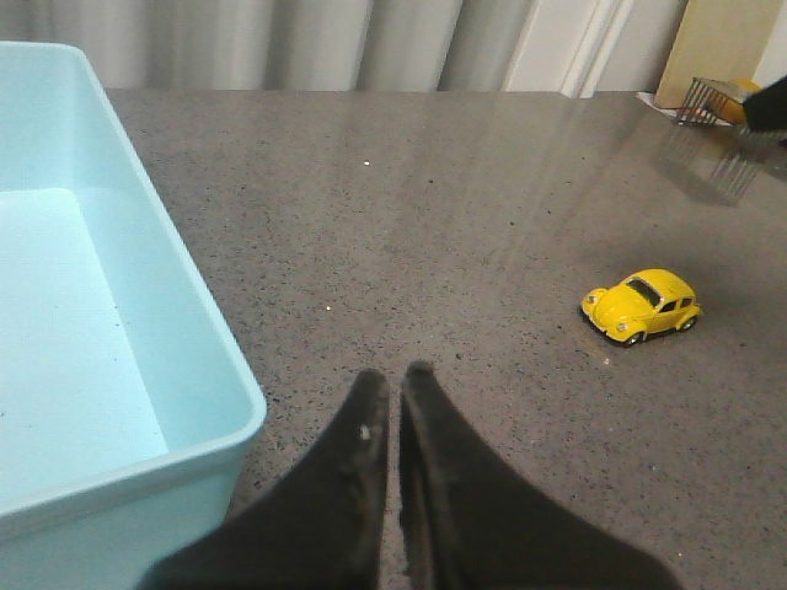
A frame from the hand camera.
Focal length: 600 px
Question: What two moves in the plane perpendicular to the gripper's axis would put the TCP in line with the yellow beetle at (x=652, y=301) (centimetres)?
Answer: Right 19.4 centimetres and down 10.7 centimetres.

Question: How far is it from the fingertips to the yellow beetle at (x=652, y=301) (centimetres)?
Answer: Around 38.2 centimetres.

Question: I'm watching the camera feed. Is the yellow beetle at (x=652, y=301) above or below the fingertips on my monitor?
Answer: Above.

